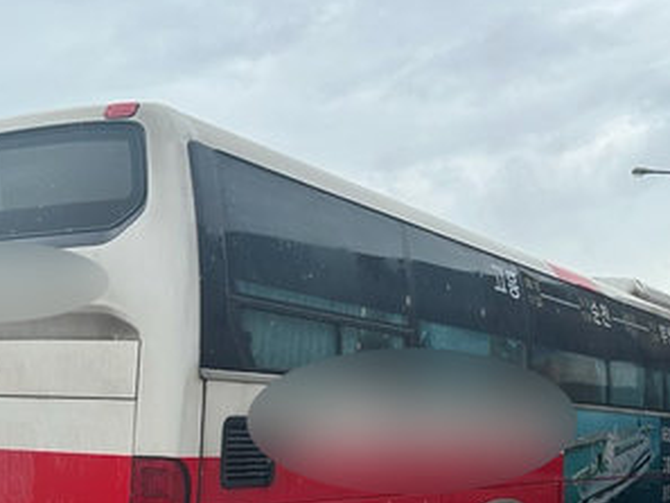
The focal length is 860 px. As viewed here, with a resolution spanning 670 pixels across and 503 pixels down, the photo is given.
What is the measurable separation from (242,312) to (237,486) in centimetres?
86

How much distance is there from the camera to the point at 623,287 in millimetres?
9432

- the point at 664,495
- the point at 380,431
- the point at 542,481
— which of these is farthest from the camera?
the point at 664,495

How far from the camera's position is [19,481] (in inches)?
167

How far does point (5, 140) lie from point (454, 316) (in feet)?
9.77

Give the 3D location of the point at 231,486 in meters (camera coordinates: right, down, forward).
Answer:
(-0.50, 1.13, 4.11)

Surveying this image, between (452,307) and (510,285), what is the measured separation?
0.98 meters

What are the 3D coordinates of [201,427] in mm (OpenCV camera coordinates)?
(-614, 822, 4021)

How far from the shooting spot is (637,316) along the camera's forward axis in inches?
351

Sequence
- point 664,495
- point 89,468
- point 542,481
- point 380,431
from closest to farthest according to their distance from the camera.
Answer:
1. point 89,468
2. point 380,431
3. point 542,481
4. point 664,495

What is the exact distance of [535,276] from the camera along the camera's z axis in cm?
724

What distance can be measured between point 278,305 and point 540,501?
326 centimetres

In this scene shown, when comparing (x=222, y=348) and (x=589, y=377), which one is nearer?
(x=222, y=348)

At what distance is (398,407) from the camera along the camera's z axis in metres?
5.34

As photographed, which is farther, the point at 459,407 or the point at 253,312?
the point at 459,407

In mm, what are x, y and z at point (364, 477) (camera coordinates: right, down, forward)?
(170, 1316, 4934)

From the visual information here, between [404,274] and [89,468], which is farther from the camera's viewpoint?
[404,274]

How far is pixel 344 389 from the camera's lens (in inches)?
195

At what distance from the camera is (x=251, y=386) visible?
4335 mm

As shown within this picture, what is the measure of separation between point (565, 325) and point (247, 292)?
3.81 metres

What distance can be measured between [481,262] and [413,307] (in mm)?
1121

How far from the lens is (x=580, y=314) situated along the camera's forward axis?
302 inches

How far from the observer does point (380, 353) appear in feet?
17.2
